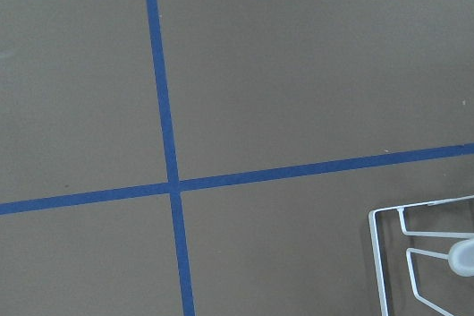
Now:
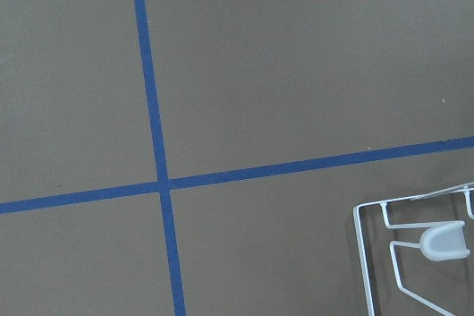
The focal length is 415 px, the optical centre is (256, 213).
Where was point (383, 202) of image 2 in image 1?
[400, 208]
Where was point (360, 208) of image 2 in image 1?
[377, 213]
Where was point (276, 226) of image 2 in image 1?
[289, 231]
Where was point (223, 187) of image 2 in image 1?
[235, 189]
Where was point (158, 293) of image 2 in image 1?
[167, 297]
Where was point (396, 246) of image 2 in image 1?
[413, 253]
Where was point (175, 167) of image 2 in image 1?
[186, 168]
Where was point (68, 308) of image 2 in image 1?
[74, 311]
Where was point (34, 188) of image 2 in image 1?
[40, 187]
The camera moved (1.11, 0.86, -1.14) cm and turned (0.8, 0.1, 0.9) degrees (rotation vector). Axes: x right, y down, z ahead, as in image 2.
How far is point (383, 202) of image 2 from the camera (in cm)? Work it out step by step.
In image 1: (400, 208)
Lens distortion: small
Corrected for the turn = (400, 208) rotated by (-0.8, -0.1, -0.9) degrees = (399, 212)
Parallax in x = 399 - 383 = 16 px
Pixels from centre = 399 - 256 = 143 px
Depth = (focal length * move right - pixels from centre * move ahead) / parallax = (415 * 1.11 - 143 * (-1.14)) / 16 = (460.65 - (-163.02)) / 16 = 623.67 / 16 = 39.0 cm
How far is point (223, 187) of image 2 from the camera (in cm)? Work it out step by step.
In image 1: (235, 189)
Lens distortion: small
Corrected for the turn = (235, 189) rotated by (-0.8, -0.1, -0.9) degrees = (234, 195)
Parallax in x = 234 - 223 = 11 px
Pixels from centre = 234 - 256 = -22 px
Depth = (focal length * move right - pixels from centre * move ahead) / parallax = (415 * 1.11 - (-22) * (-1.14)) / 11 = (460.65 - 25.08) / 11 = 435.57 / 11 = 39.6 cm
